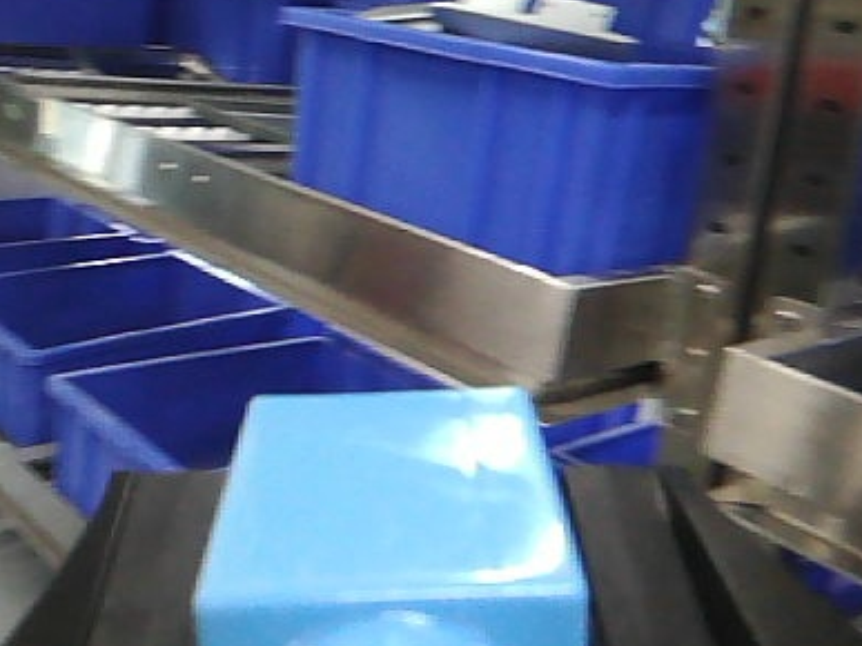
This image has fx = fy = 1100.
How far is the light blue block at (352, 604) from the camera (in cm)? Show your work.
Real size ≈ 3.1 cm
Edge pixels: (197, 604), (589, 604)
Apparent size = 589 - 197 = 392 px
Distance = focal length * real size / apparent size = 1100 * 3.1 / 392 = 8.7 cm
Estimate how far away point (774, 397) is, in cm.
69.2
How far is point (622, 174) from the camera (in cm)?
79.8
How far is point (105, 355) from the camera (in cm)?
160.4
